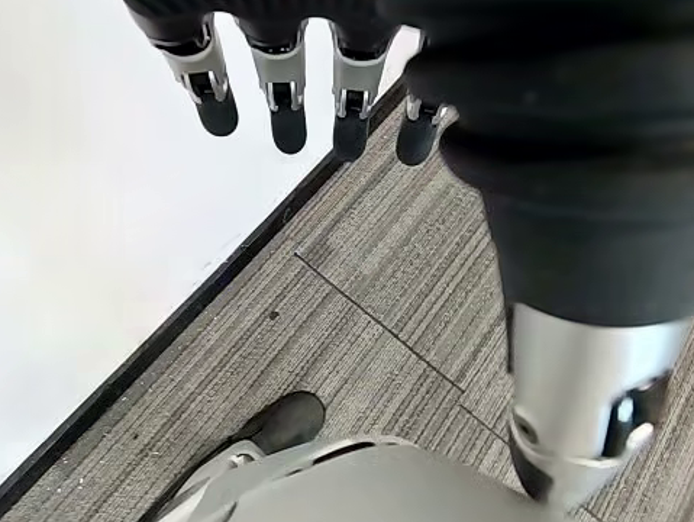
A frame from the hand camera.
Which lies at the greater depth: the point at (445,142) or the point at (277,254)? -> point at (277,254)
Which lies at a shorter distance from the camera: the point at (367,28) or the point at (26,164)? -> point at (367,28)
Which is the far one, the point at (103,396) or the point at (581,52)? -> point at (103,396)
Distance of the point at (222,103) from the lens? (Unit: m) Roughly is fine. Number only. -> 0.17
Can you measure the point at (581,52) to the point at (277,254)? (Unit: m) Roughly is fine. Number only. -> 0.61
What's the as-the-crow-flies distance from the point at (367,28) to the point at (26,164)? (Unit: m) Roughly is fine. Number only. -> 0.30
